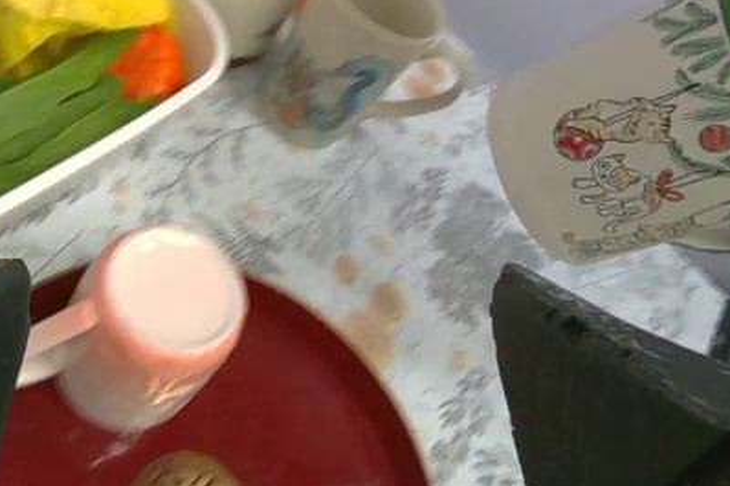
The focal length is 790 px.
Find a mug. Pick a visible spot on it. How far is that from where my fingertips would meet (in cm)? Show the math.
Where the fingertips would meet: at (254, 278), depth ≈ 14.9 cm
Mug: at (659, 134), depth ≈ 31.1 cm
Forward = object depth - fingertip depth = 31.1 - 14.9 = 16.2 cm
Right of the fingertips ≈ 15.8 cm
Down from the fingertips ≈ -3.6 cm
Total distance = √(forward² + right² + down²) = √(16.2² + 15.8² + (-3.6)²) = 22.9 cm
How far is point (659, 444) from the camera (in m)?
0.084
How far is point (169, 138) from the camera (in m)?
0.577
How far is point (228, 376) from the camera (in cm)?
48.4
